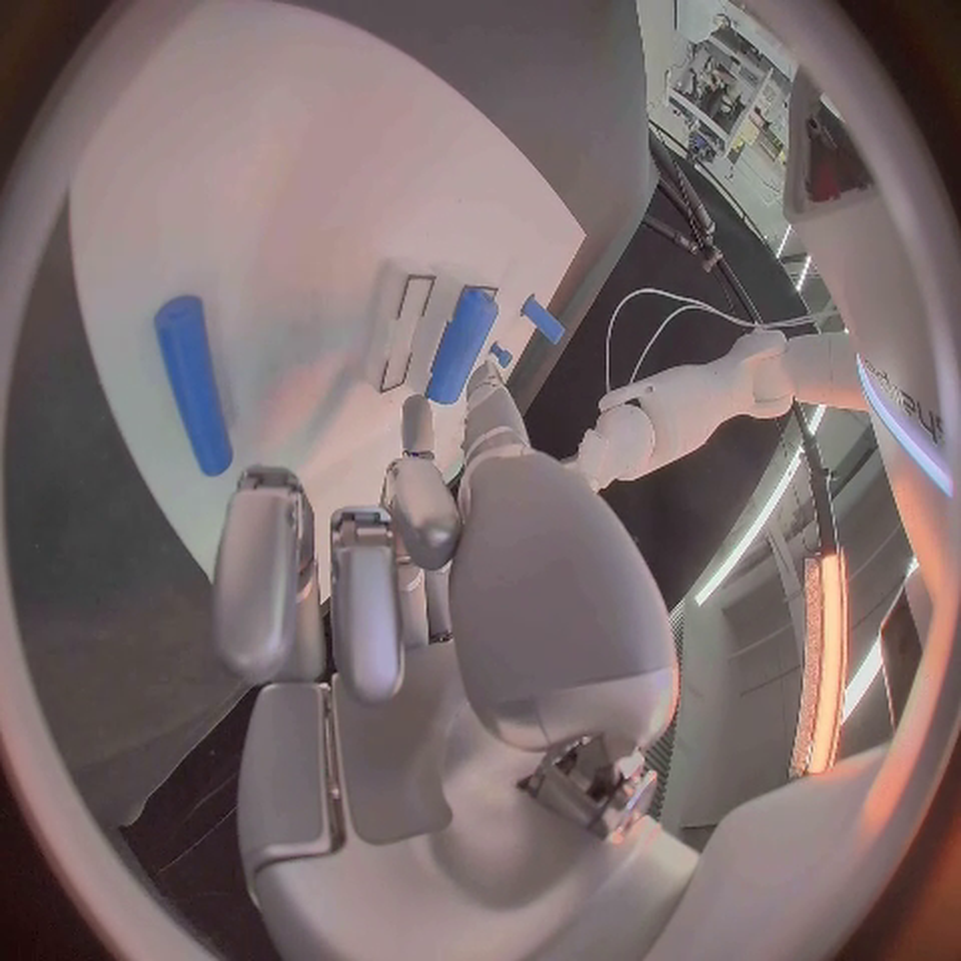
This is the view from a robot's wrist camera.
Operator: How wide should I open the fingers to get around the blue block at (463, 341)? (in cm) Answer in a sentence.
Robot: The estimated width of the blue block at (463, 341) is 2.3cm.
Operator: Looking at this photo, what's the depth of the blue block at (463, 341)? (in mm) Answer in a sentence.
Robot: The blue block at (463, 341) has a depth from the camera of 147mm.
